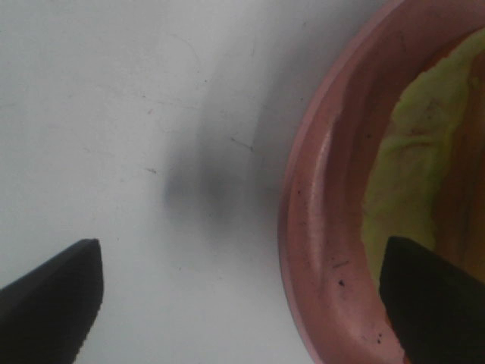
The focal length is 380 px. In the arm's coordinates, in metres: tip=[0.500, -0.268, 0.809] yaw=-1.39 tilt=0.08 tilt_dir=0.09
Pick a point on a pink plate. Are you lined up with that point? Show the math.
Pink plate: at (318, 228)
Spot straight below the gripper: (239, 201)
Error right in the picture ≈ 0.033 m
Error up in the picture ≈ -0.007 m
Picture right, in the arm's axes = (cos(yaw), sin(yaw)) = (cos(-1.39), sin(-1.39)) = (0.180, -0.984)
Picture up, in the arm's axes = (-sin(yaw), cos(yaw)) = (0.984, 0.180)
Move = error right × picture right + error up × picture up = 0.033 × (0.180, -0.984) + (-0.007) × (0.984, 0.180) = (-0.001, -0.034) m
Goal = tip + move = (0.500, -0.268) + (-0.001, -0.034) = (0.499, -0.302) m
Distance to move = √((-0.001)² + (-0.034)²) = 0.034 m
Lined up (within 0.02 m)? 0.034 ≥ 0.02, so no
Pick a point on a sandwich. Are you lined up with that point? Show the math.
Sandwich: at (409, 167)
Spot straight below the gripper: (239, 201)
Error right in the picture ≈ 0.064 m
Error up in the picture ≈ 0.023 m
Picture right, in the arm's axes = (cos(yaw), sin(yaw)) = (cos(-1.39), sin(-1.39)) = (0.180, -0.984)
Picture up, in the arm's axes = (-sin(yaw), cos(yaw)) = (0.984, 0.180)
Move = error right × picture right + error up × picture up = 0.064 × (0.180, -0.984) + 0.023 × (0.984, 0.180) = (0.034, -0.059) m
Goal = tip + move = (0.500, -0.268) + (0.034, -0.059) = (0.534, -0.327) m
Distance to move = √(0.034² + (-0.059)²) = 0.068 m
Lined up (within 0.02 m)? 0.068 ≥ 0.02, so no
